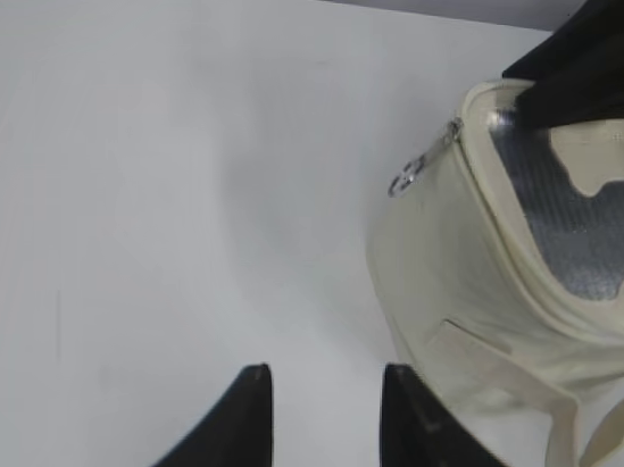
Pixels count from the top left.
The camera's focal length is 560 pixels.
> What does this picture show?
A cream-coloured, open-topped bag-like container stands on a pale surface, with black gripper parts in view.
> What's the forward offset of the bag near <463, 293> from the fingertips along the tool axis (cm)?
15.4 cm
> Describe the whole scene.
A cream bag-like container with a dark interior and a strap on its side sits at the right on a plain, pale surface. Black gripper fingers show at the bottom edge, and another black shape reaches over the container from the upper right. The left side of the surface is empty.
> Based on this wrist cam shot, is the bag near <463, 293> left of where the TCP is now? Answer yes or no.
no
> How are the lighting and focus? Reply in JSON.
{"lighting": "soft and even", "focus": "slightly soft"}
